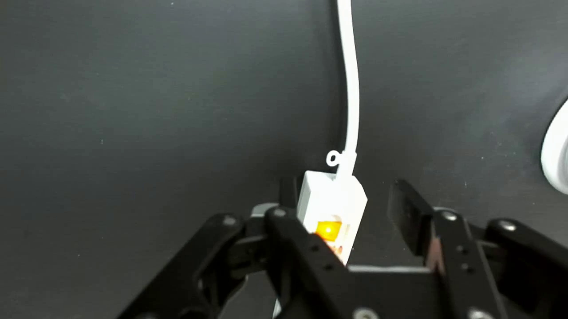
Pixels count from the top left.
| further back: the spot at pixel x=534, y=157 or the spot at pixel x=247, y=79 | the spot at pixel x=534, y=157 |
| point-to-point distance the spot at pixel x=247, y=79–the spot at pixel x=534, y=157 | 0.278 meters |
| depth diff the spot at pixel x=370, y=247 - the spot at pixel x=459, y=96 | 0.063 meters |
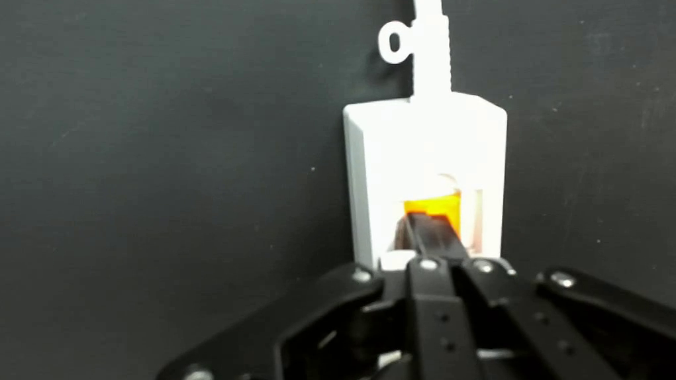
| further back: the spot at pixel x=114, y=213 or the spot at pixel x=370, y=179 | the spot at pixel x=114, y=213 |
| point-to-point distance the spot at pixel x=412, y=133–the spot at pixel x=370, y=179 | 0.020 meters |
